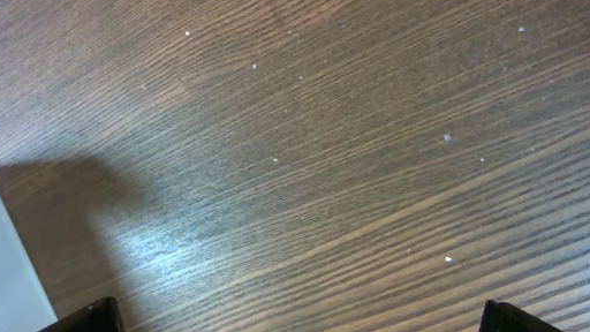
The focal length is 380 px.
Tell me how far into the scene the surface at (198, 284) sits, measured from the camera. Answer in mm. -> 242 millimeters
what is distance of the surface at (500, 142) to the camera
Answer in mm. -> 197 millimeters
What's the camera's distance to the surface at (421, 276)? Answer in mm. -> 207 millimeters
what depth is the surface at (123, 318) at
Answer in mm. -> 256 millimeters
